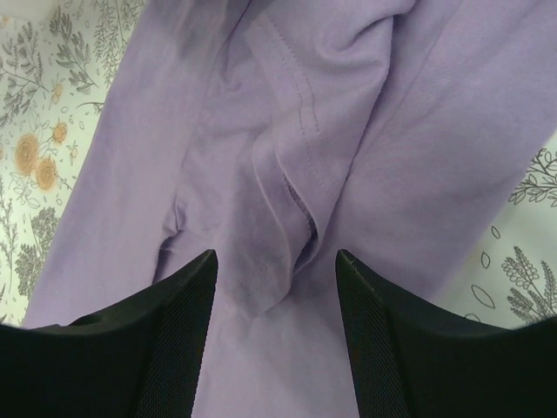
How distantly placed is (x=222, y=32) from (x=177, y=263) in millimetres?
148

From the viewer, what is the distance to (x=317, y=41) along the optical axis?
0.146m

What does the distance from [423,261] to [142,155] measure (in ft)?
0.632

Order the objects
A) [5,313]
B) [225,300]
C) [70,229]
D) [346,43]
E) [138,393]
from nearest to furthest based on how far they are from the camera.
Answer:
[138,393]
[346,43]
[225,300]
[70,229]
[5,313]

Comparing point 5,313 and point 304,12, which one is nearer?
point 304,12

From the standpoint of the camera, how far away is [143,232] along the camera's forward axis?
9.28 inches

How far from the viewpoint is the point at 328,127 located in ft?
0.488

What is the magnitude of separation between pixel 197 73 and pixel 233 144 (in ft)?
0.190

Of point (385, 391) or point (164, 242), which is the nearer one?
point (385, 391)

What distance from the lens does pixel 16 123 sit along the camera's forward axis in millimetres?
328

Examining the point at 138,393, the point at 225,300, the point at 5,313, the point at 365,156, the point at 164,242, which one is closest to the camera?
the point at 138,393

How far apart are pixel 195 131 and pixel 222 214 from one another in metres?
0.058

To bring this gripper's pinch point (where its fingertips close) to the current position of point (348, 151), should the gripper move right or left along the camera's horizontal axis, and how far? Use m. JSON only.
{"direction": "right", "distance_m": 0.035}

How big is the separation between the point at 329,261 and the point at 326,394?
66 millimetres

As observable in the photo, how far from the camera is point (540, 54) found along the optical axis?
134 mm

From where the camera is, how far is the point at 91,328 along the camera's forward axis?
64 mm

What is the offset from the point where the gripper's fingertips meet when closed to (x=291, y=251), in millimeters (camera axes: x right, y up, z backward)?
(7, 2, -8)

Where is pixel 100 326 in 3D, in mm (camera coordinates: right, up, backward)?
(-36, -23, -68)

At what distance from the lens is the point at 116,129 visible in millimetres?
251

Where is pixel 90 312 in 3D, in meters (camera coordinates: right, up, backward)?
(-0.142, -0.075, -0.257)

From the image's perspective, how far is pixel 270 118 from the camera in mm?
191

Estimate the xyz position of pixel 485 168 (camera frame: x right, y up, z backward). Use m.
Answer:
(0.086, 0.018, -0.142)

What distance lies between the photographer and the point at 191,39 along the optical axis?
0.224 m

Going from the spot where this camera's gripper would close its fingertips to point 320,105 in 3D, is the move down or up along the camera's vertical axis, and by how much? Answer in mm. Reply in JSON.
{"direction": "up", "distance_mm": 66}

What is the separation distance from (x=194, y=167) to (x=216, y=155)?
0.018 m

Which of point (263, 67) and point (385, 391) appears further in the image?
point (263, 67)

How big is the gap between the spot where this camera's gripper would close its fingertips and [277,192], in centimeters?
2.9
